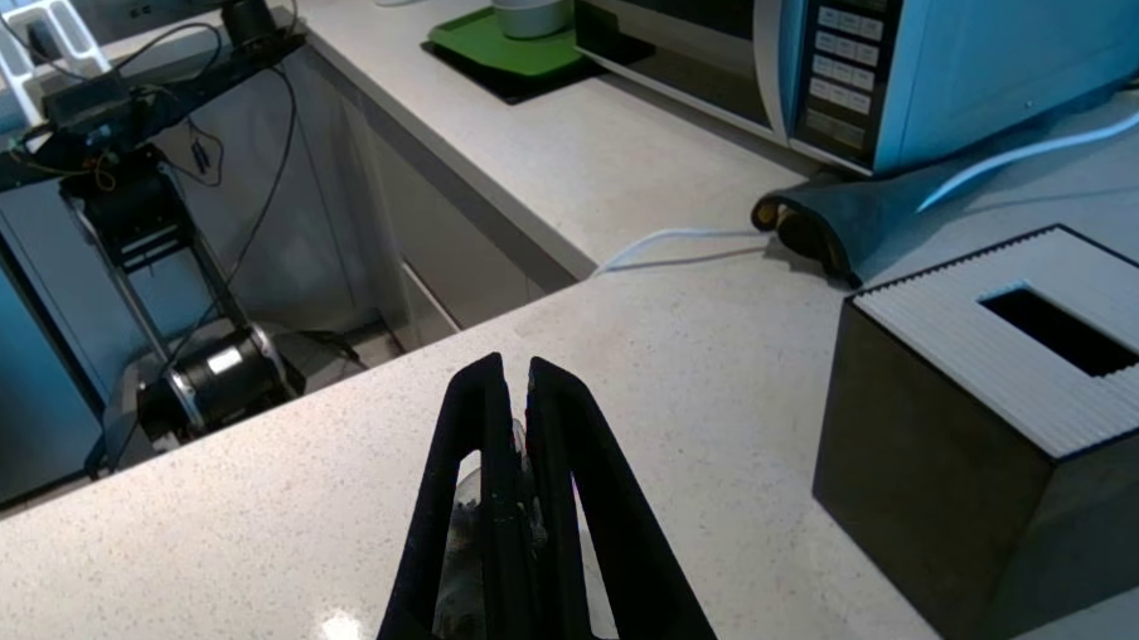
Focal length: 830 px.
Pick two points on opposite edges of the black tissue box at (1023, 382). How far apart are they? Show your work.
Physical size ≈ 18.9 cm
Edges: (979, 252), (1097, 601)
Size in the image = √((1097 - 979)² + (601 - 252)²) = 368 px
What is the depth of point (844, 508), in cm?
48.4
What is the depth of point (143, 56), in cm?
141.4
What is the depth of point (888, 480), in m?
0.433
